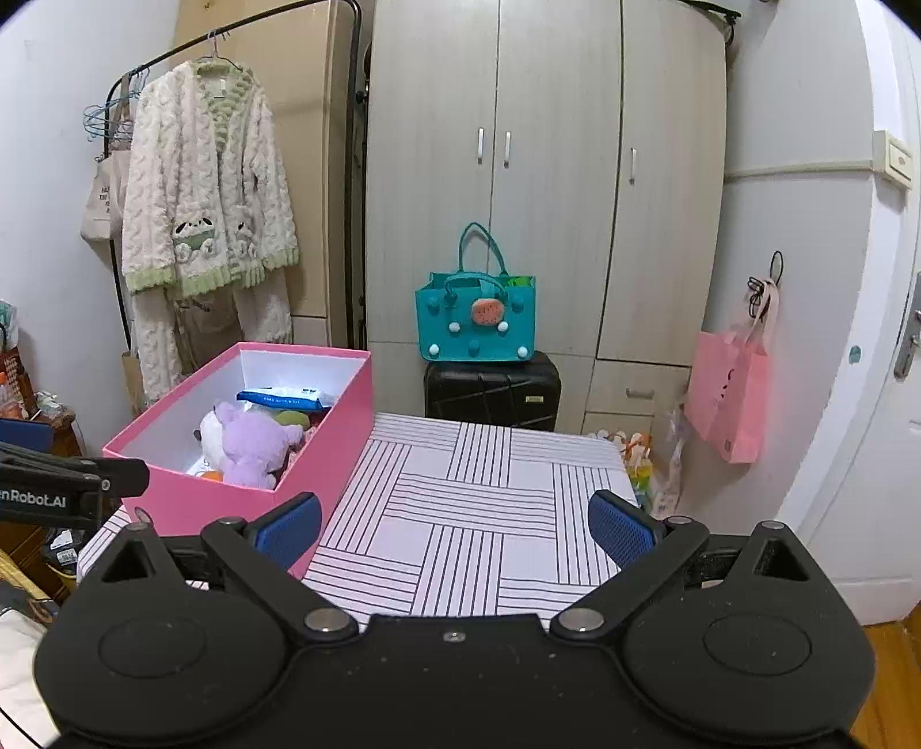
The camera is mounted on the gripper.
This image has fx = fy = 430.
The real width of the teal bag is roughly 0.29 metres.
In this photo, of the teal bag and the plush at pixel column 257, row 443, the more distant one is the teal bag.
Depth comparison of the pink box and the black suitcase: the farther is the black suitcase.
